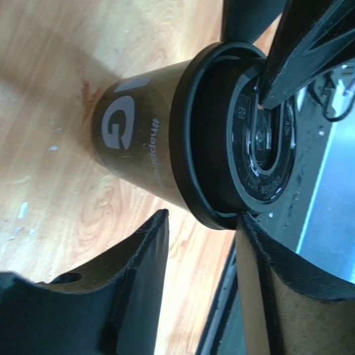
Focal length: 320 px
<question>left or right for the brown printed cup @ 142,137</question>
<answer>left</answer>
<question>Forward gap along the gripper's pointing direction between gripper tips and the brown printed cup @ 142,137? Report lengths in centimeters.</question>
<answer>2.7</answer>
